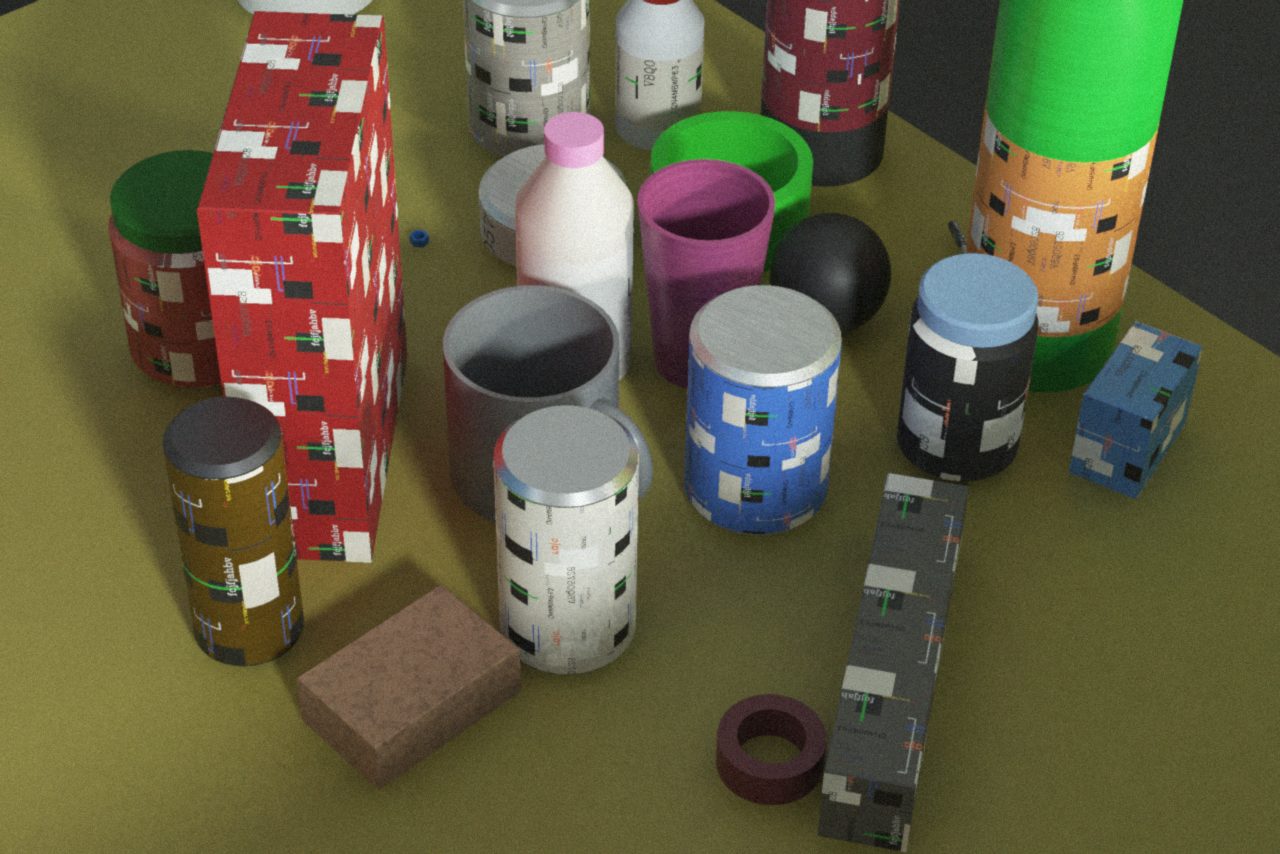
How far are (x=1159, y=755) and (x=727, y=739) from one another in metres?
0.20

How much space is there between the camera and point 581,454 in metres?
1.10

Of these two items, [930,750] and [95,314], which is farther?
[95,314]

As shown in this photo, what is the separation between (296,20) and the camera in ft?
3.84

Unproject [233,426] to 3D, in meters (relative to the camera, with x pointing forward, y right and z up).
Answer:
(1.090, -0.183, 0.000)

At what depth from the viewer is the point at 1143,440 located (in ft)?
4.02

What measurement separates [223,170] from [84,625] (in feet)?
0.81

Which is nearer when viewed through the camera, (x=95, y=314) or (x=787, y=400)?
(x=787, y=400)

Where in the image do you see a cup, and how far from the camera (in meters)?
(693, 264), 1.240 meters

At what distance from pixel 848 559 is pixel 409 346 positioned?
281 mm

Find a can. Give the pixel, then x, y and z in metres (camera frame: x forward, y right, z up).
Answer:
[567,538], at (1.093, -0.033, -0.050)

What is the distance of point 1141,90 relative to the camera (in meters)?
1.19

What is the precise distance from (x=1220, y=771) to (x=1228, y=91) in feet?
5.13

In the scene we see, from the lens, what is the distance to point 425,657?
44.38 inches

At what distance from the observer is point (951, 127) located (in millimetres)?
2505

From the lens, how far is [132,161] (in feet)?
4.76

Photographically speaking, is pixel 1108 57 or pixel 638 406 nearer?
pixel 1108 57

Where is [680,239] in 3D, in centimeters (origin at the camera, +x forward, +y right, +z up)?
(123.0, 2.1, 9.5)

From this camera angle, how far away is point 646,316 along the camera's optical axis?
1.35 m
